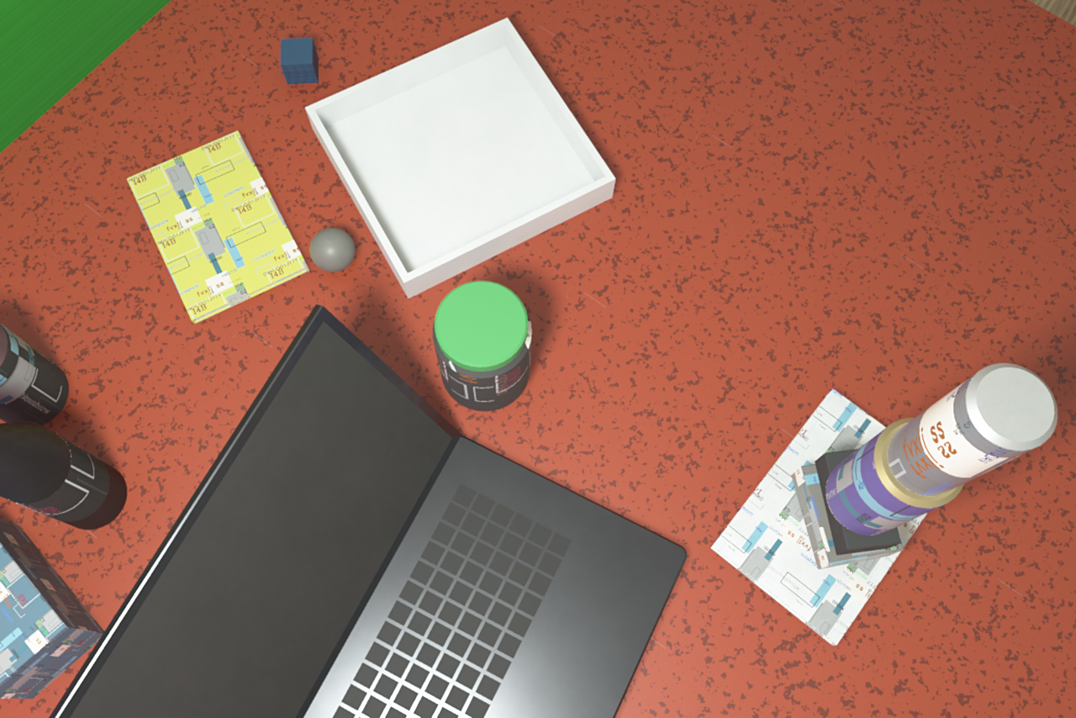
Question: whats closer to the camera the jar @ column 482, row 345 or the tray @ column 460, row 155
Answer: jar

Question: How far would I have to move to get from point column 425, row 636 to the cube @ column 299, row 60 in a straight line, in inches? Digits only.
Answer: 23.1

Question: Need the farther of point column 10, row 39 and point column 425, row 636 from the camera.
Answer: point column 10, row 39

